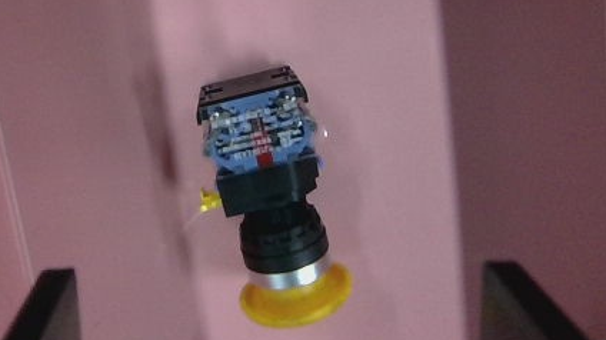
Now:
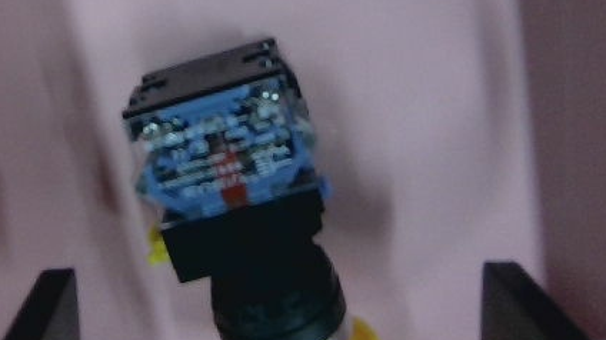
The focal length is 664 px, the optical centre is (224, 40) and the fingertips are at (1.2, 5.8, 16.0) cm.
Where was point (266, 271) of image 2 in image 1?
[280, 211]
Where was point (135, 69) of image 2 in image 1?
[197, 82]
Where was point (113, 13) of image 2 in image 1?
[187, 45]
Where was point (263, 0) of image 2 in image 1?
[284, 41]
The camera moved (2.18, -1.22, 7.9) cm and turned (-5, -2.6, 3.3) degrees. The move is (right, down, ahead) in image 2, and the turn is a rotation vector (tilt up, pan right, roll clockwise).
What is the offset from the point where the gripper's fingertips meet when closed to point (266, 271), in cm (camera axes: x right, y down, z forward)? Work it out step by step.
In image 1: (280, 211)
Lens distortion: small
Without the rotation = (280, 211) rotated by (5, 2.6, -3.3) degrees = (317, 147)
Parallax in y = 147 − 271 = -124 px
Pixels from centre = 147 − 40 = 107 px
Depth = (focal length × move down − pixels from centre × move ahead) ÷ parallax = (664 × (-1.22) − 107 × 7.9) ÷ (-124) = (-810.08 − 845.3) ÷ (-124) = -1655.38 ÷ (-124) = 13.3 cm
Right of the camera = (x − centre x) × depth ÷ focal length = (266 − 224) × 13.3 ÷ 664 = 0.8 cm
Down from the camera = (y − centre y) × depth ÷ focal length = (271 − 40) × 13.3 ÷ 664 = 4.6 cm
From the fingertips = (right, down, depth) − fingertips = (0.8, 4.6, 13.3) − (1.2, 5.8, 16.0) = (-0.4, -1.2, -2.7) cm
If I closed now, would that point be between the fingertips? maybe
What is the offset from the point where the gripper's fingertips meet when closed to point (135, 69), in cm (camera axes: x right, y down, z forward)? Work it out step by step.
In image 1: (197, 82)
Lens distortion: small
Without the rotation = (197, 82) rotated by (5, 2.6, -3.3) degrees = (228, 25)
Parallax in x = 228 − 135 = 93 px
Pixels from centre = 228 − 224 = 4 px
Depth = (focal length × move right − pixels from centre × move ahead) ÷ parallax = (664 × 2.18 − 4 × 7.9) ÷ 93 = (1447.52 − 31.6) ÷ 93 = 1415.92 ÷ 93 = 15.2 cm
Right of the camera = (x − centre x) × depth ÷ focal length = (135 − 224) × 15.2 ÷ 664 = -2.0 cm
Down from the camera = (y − centre y) × depth ÷ focal length = (69 − 40) × 15.2 ÷ 664 = 0.7 cm
From the fingertips = (right, down, depth) − fingertips = (-2.0, 0.7, 15.2) − (1.2, 5.8, 16.0) = (-3.2, -5.1, -0.8) cm
If I closed now, would that point be between the fingertips? no
